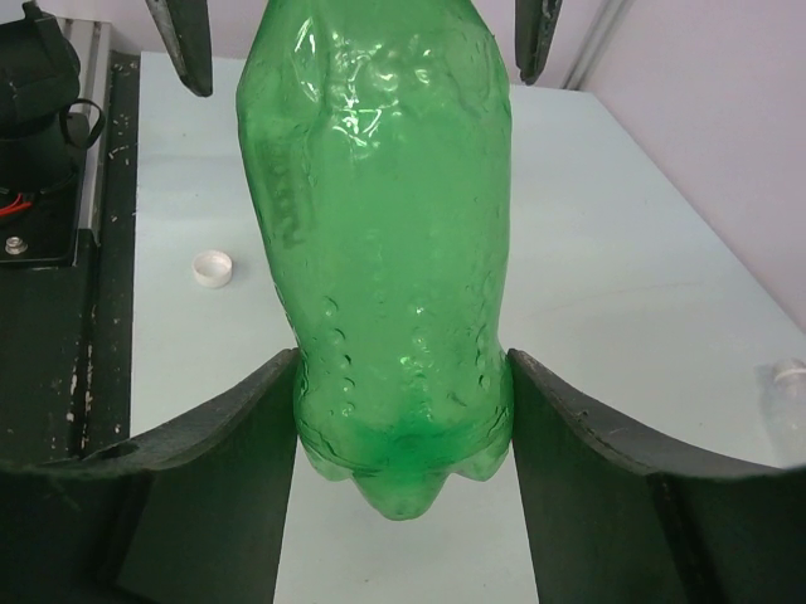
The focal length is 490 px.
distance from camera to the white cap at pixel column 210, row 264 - 41.9 cm
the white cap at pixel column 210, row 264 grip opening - 3.2 cm
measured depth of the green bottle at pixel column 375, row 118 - 9.3 cm
